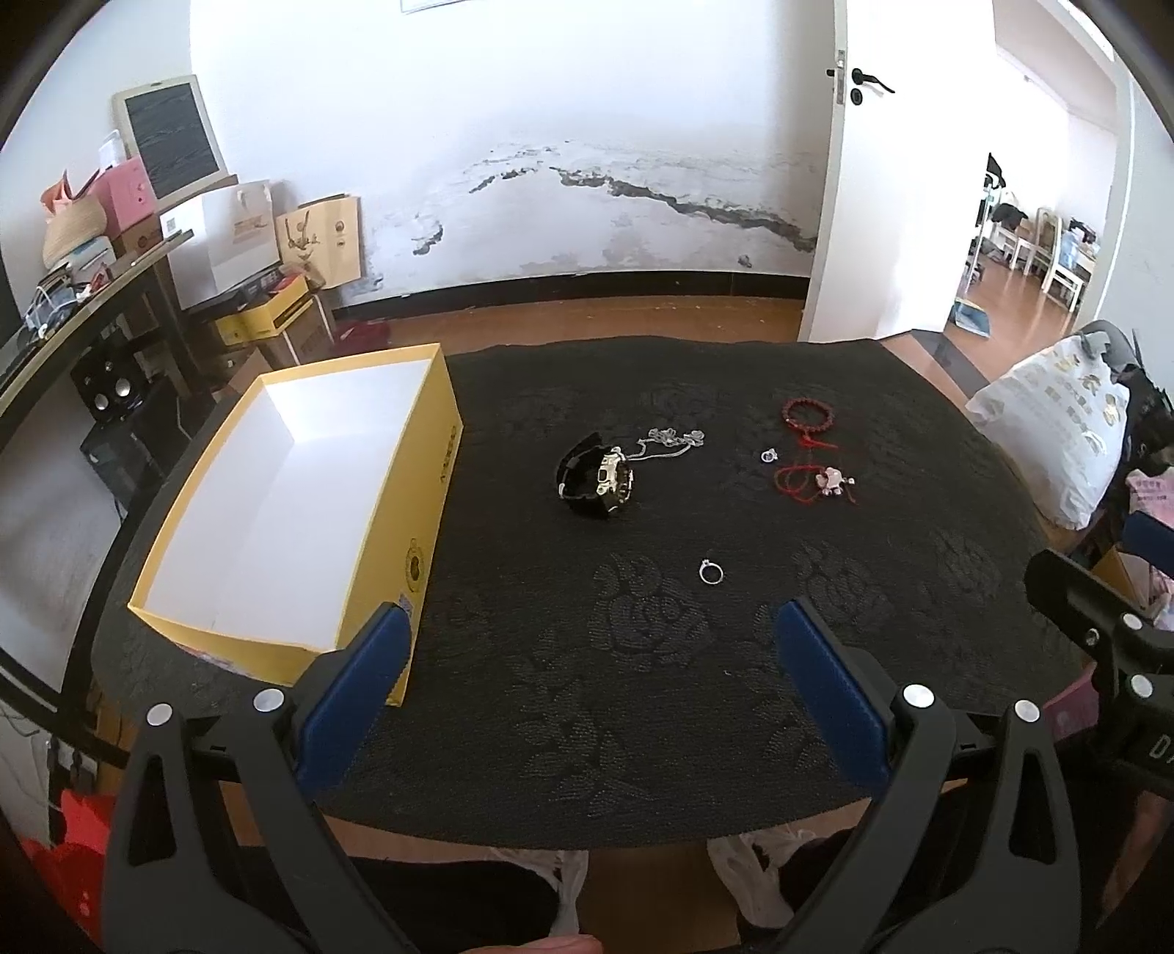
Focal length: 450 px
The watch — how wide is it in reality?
7.3 centimetres.

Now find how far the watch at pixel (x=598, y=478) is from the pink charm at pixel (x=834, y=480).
24.3 centimetres.

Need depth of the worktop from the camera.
32.1 centimetres.

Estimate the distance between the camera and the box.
32.8 centimetres.

